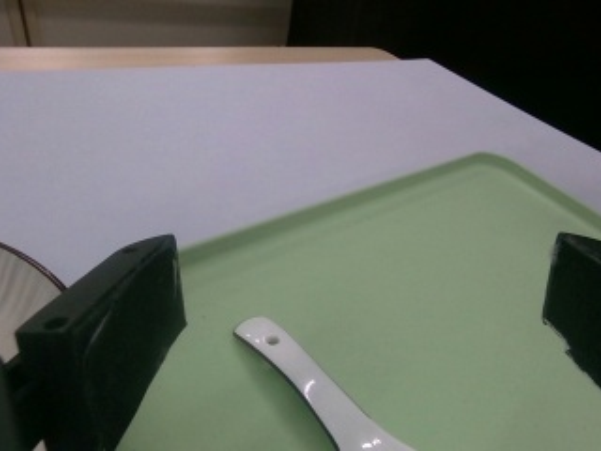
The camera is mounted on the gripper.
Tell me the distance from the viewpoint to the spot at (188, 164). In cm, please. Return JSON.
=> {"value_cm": 26.9}
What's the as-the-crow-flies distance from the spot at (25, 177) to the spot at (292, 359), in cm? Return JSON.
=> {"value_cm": 17.5}
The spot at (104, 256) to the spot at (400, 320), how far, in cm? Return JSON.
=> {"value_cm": 14.8}
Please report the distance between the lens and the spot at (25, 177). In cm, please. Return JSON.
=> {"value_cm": 22.5}
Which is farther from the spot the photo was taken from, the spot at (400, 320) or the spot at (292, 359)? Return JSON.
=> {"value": "spot at (400, 320)"}
